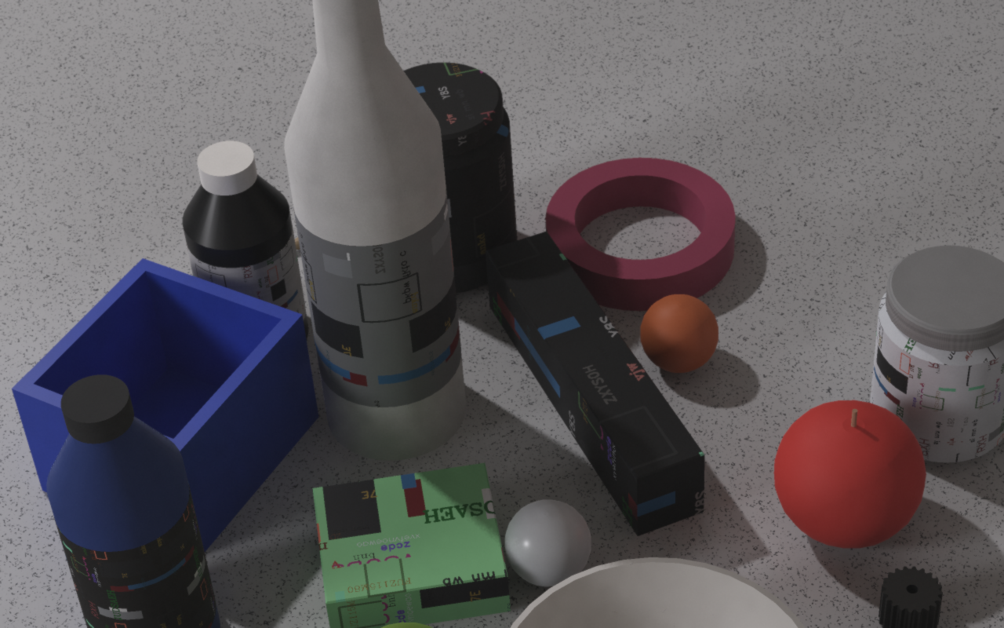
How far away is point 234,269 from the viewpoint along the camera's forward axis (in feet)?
3.60

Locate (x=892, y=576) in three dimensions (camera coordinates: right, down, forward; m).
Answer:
(0.187, 0.126, 0.984)

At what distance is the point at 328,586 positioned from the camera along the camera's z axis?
992mm

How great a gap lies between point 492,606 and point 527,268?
0.21 m

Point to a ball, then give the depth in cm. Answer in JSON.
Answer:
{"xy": [547, 542], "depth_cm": 99.2}

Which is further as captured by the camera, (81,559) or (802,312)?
(802,312)

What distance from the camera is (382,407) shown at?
1.06m

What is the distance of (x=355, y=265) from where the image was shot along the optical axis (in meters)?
1.00

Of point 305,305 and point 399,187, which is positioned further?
point 305,305

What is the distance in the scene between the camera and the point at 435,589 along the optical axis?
99.0 centimetres

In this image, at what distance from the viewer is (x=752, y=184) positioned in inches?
48.97

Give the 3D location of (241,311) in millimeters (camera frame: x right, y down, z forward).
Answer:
(-137, -1, 1078)

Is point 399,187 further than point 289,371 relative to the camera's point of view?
No

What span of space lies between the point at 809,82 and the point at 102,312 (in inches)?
19.45

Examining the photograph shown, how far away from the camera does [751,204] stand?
1230 mm

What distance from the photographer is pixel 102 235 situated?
1241 millimetres

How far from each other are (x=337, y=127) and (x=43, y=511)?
27.8 cm

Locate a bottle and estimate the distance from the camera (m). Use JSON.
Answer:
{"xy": [242, 230], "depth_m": 1.087}

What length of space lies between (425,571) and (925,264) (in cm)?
29.6
